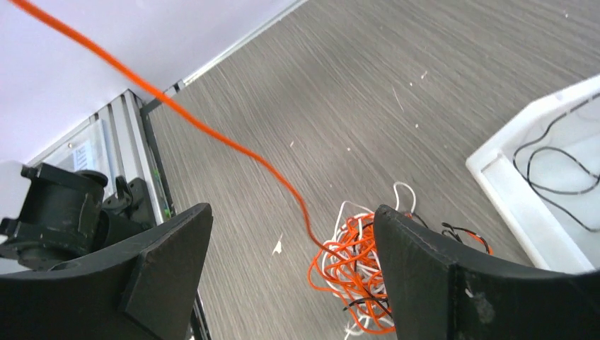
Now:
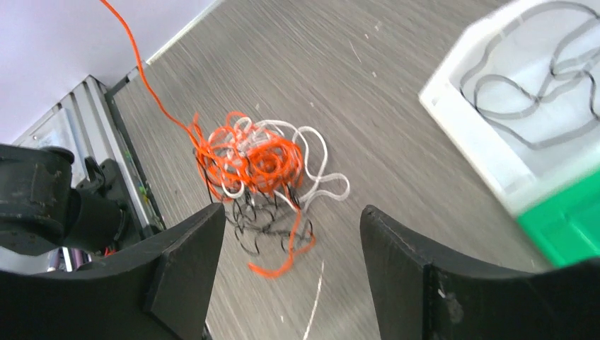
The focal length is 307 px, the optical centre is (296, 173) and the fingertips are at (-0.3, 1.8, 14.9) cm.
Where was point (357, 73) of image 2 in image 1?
[399, 122]
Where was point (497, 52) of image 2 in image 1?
[558, 125]
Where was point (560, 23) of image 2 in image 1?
out of view
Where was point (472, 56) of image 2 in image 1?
[532, 129]
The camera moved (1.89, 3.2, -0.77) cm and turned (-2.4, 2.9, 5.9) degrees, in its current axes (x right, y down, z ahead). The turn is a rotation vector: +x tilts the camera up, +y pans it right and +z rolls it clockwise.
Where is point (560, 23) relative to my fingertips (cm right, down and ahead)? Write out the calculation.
Same point in image 1: out of view, so can't triangulate
Estimated depth: about 23.7 cm
Right of the camera: about 20.7 cm
Down from the camera: about -11.8 cm
From the fingertips = (right, down, depth) - fingertips = (20.7, -11.8, 23.7) - (-0.3, 1.8, 14.9) = (21.0, -13.6, 8.8) cm
Between the fingers? no
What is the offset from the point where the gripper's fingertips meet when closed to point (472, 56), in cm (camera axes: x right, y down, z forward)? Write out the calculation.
Same point in image 1: (532, 129)
Lens distortion: small
Without the rotation = (532, 129) rotated by (2.4, -2.9, -5.9) degrees = (504, 95)
Parallax in y = 95 - 56 = 39 px
Pixels from centre = 95 - 173 = -78 px
Depth = (focal length * move down - pixels from centre * move ahead) / parallax = (307 * 3.2 - (-78) * (-0.77)) / 39 = (982.4 - 60.06) / 39 = 922.34 / 39 = 23.6 cm
Right of the camera: about 13.7 cm
Down from the camera: about -9.1 cm
From the fingertips = (right, down, depth) - fingertips = (13.7, -9.1, 23.6) - (-0.3, 1.8, 14.9) = (14.0, -10.9, 8.7) cm
Between the fingers? no
